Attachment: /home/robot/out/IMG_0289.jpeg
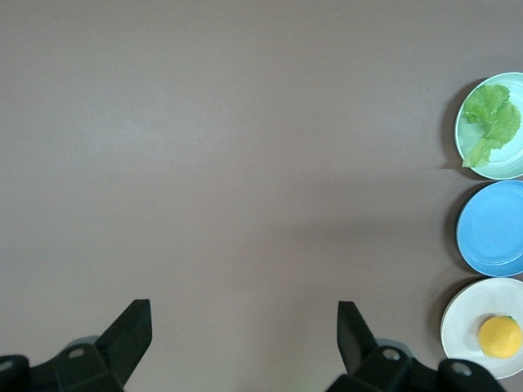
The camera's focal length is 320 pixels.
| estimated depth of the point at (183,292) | 0.654 meters. |
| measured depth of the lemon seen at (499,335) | 0.633 meters. |
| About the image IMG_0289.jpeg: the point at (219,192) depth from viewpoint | 0.624 meters. |
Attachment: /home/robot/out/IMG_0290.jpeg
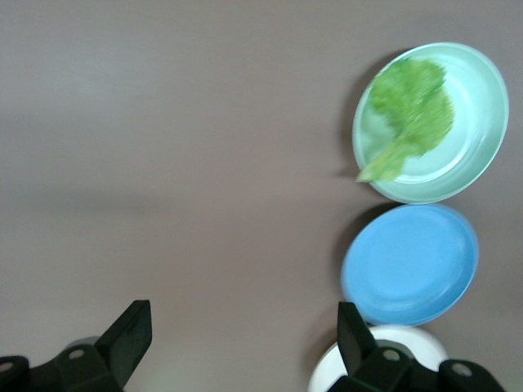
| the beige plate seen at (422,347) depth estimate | 0.514 meters. |
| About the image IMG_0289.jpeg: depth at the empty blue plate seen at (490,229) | 0.645 meters. |
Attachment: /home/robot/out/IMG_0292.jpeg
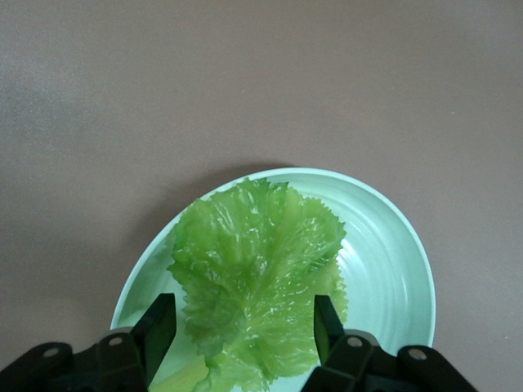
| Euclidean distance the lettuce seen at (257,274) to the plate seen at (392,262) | 0.106 meters. |
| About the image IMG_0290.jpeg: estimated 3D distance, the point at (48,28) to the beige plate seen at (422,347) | 0.690 meters. |
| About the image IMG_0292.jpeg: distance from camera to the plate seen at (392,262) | 0.205 meters. |
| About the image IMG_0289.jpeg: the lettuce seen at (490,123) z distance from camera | 0.602 meters. |
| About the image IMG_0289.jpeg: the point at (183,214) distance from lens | 0.629 meters. |
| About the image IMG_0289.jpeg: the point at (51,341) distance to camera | 0.663 meters. |
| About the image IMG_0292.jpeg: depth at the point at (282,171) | 0.162 meters. |
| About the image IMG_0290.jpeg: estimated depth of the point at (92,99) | 0.391 meters. |
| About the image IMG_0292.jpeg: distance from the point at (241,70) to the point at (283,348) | 0.151 meters. |
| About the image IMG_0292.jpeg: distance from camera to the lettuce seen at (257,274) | 0.144 meters. |
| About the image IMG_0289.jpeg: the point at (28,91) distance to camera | 0.585 meters. |
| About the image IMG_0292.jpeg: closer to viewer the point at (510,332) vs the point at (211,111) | The point at (211,111). |
